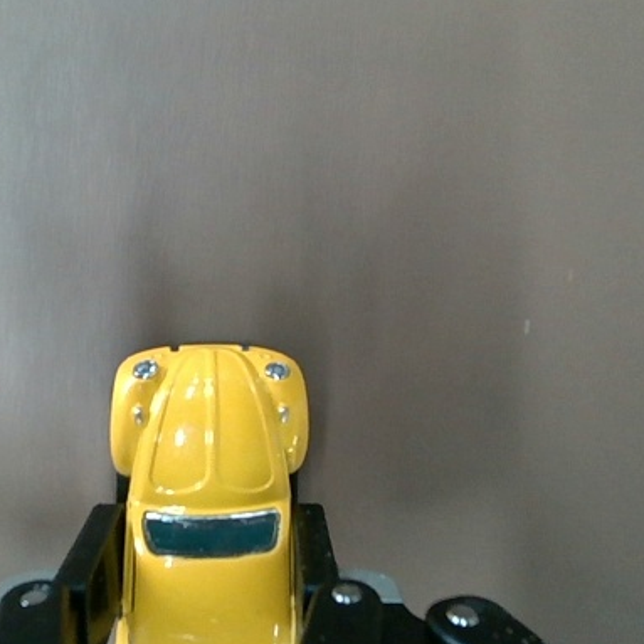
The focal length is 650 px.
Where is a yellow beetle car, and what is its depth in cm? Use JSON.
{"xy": [211, 419], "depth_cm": 13.5}
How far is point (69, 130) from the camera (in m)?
0.16
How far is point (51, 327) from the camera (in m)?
0.16
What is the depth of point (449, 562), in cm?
17.7
